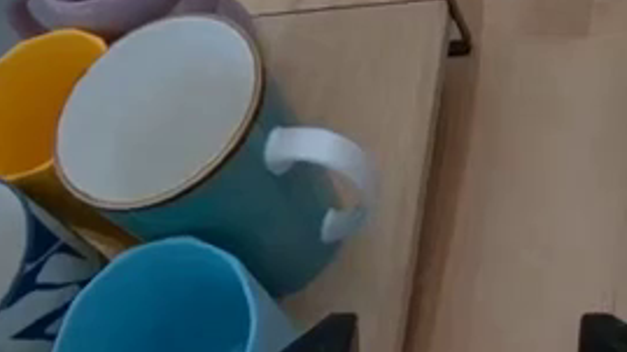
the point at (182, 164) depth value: 11.6 inches.
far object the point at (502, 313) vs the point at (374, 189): The point at (502, 313).
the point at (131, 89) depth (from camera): 12.9 inches.
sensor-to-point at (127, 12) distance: 15.6 inches.
